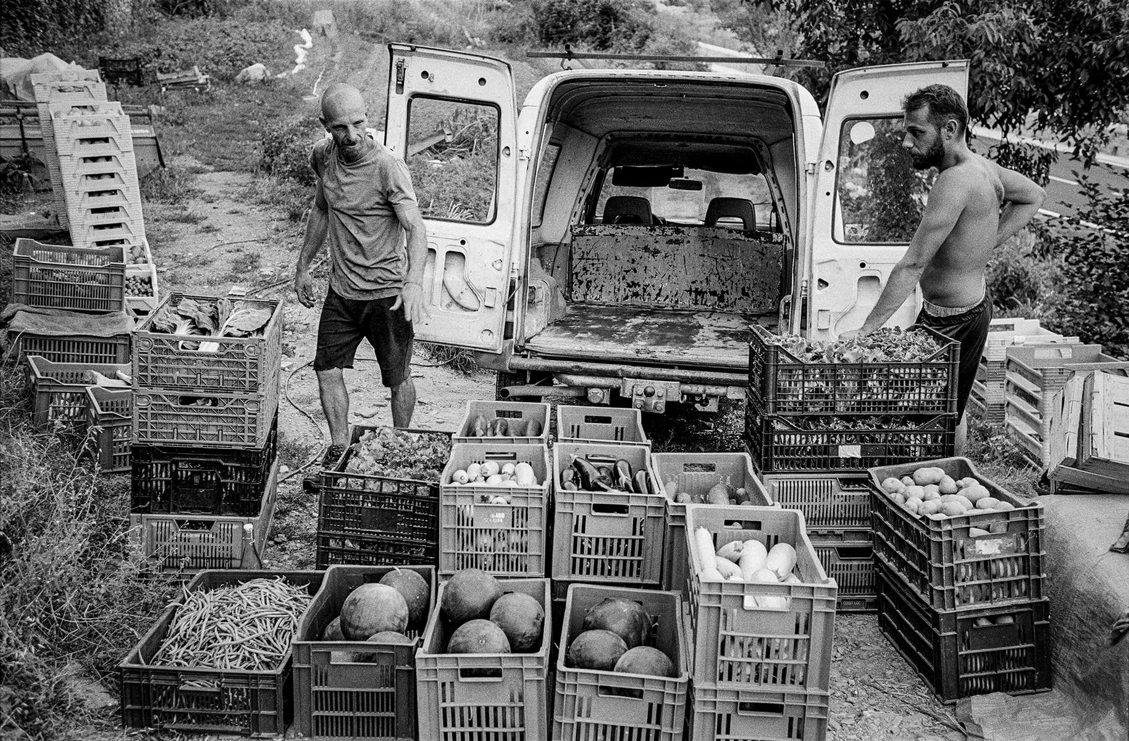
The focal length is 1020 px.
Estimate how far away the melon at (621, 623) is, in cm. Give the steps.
Edges: (588, 611), (650, 634)
True size: about 25.3 cm
Size in pixels = sqrt((650 - 588)^2 + (634 - 611)^2) = 66 px
Distance = focal length * true size / size in pixels = 1020 * 25.3 / 66 = 391.0 cm
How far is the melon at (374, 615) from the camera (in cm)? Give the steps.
Edges: (340, 612), (408, 612)
True size: about 25.9 cm
Size in pixels = 408 - 340 = 68 px
Distance = focal length * true size / size in pixels = 1020 * 25.9 / 68 = 388.5 cm
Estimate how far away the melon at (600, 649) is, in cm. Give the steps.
Edges: (567, 649), (628, 649)
True size: about 21.7 cm
Size in pixels = 628 - 567 = 61 px
Distance = focal length * true size / size in pixels = 1020 * 21.7 / 61 = 362.9 cm
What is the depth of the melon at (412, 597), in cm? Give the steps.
Edges: (386, 573), (424, 626)
True size: about 26.1 cm
Size in pixels = sqrt((424 - 386)^2 + (626 - 573)^2) = 65 px
Distance = focal length * true size / size in pixels = 1020 * 26.1 / 65 = 409.6 cm
